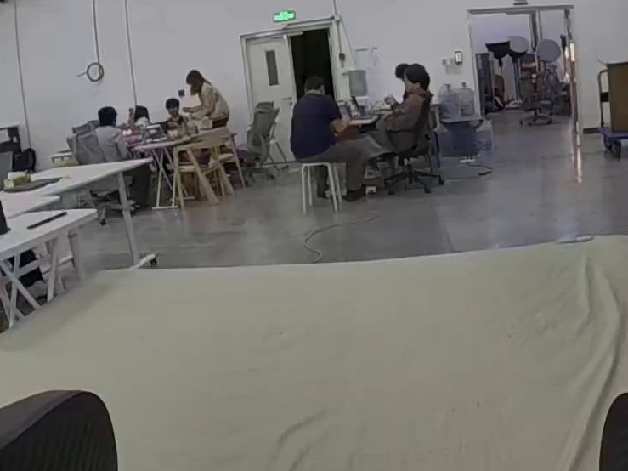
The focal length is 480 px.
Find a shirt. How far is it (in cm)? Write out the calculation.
Pixel: (314, 111)
Opposite edges: (312, 156), (318, 92)
Size in the image = sqrt((318 - 312)^2 + (156 - 92)^2) = 64 px
True size ≈ 56.4 cm
Distance from the camera = focal length * true size / size in the image = 480 * 56.4 / 64 = 423.0 cm
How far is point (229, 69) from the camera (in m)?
7.26
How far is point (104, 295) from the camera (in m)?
1.45
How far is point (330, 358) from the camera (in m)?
1.00
